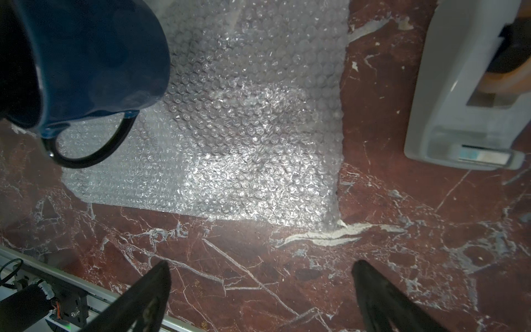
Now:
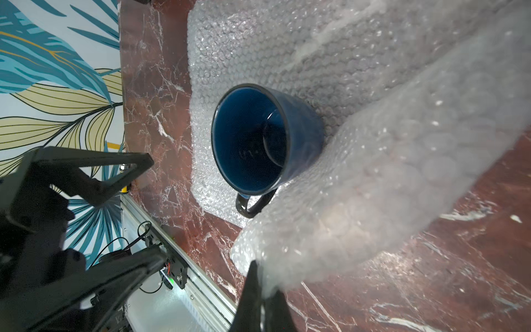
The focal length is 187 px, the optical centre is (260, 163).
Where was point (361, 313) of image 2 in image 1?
[264, 248]
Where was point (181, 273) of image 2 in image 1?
[78, 307]
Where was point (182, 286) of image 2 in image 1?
[83, 323]
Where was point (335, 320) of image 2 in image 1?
[246, 268]
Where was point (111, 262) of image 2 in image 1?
moved
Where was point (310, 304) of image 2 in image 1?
[223, 263]
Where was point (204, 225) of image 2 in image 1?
[98, 230]
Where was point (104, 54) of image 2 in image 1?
out of view
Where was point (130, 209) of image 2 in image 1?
out of view
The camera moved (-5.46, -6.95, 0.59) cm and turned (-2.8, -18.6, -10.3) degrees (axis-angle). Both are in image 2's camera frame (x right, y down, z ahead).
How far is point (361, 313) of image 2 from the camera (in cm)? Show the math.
In image 1: (264, 248)
Lens distortion: small, but non-square pixels can throw off triangulation
Depth: about 21.0 cm
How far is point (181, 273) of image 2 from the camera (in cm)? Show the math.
In image 1: (78, 307)
Lens distortion: small, but non-square pixels can throw off triangulation
Depth: about 44.3 cm
